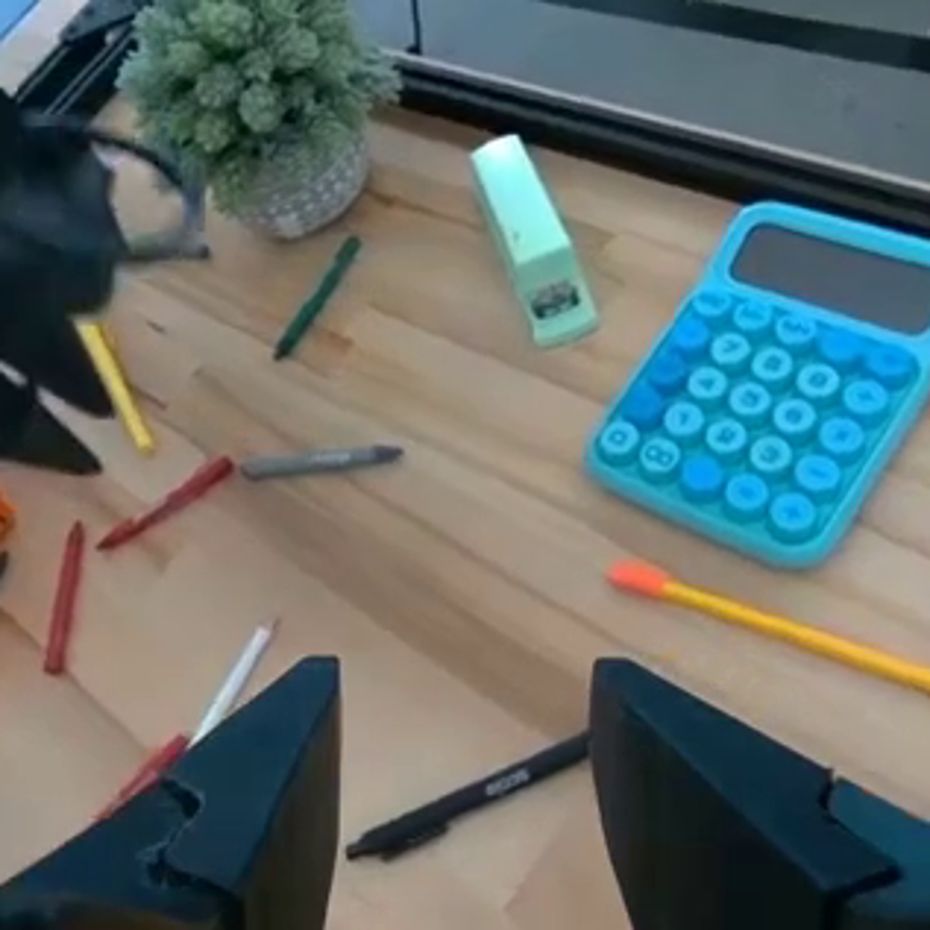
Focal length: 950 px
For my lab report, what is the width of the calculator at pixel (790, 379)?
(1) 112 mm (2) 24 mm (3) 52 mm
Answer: 1
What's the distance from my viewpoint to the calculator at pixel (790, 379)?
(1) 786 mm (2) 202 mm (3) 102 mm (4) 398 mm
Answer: 4
